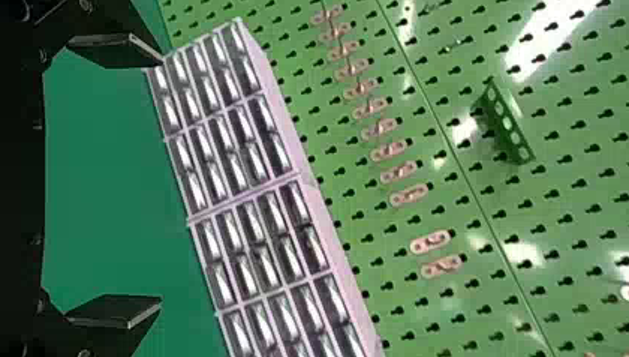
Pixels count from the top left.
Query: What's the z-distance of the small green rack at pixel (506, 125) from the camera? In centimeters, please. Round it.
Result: 58 centimeters
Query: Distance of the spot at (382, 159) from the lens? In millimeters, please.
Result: 666 millimeters
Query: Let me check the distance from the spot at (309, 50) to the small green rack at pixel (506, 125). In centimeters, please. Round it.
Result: 44 centimeters
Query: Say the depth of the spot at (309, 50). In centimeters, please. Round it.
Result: 74 centimeters
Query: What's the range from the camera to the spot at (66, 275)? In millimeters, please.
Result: 333 millimeters
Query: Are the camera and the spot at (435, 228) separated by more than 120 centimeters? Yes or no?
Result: No
